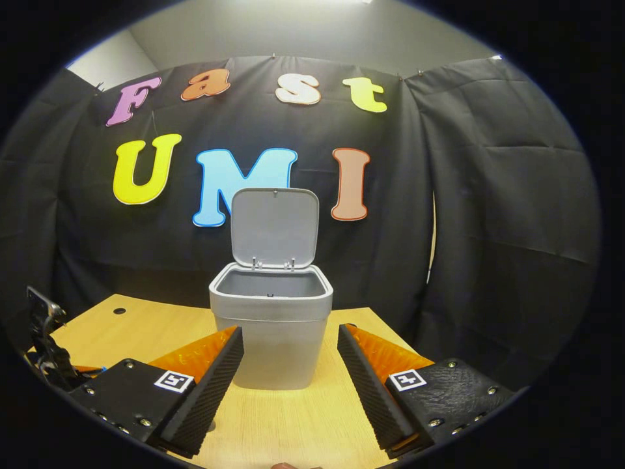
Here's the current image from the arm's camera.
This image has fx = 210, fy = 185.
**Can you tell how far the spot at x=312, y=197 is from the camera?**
About 422 millimeters

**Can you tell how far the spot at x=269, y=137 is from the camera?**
About 635 millimeters

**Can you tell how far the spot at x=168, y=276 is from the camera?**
About 606 millimeters

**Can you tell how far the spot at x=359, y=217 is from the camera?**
About 755 millimeters

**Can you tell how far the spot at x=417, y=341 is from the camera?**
About 750 millimeters

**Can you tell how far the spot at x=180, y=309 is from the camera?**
About 602 millimeters

